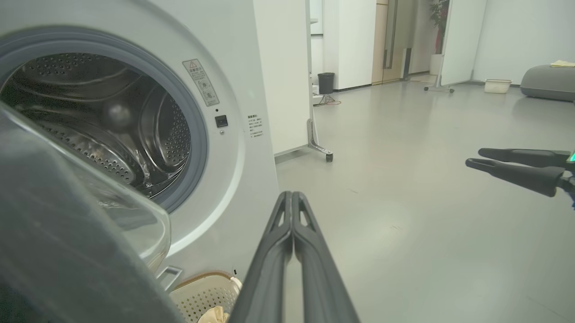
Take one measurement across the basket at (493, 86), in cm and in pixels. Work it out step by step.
Physical size ≈ 24.8 cm
Edge pixels: (485, 86), (509, 87)
Apparent size = √((509 − 485)² + (87 − 86)²) = 24 px
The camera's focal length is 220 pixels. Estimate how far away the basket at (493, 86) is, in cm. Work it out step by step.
Depth = focal length × physical size ÷ apparent size = 220 × 24.8 ÷ 24 = 227.3 cm
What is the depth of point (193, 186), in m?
0.438
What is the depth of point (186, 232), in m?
0.459
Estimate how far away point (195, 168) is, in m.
0.426
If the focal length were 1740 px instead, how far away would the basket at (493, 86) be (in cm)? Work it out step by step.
Depth = focal length × physical size ÷ apparent size = 1740 × 24.8 ÷ 24 = 1798.0 cm
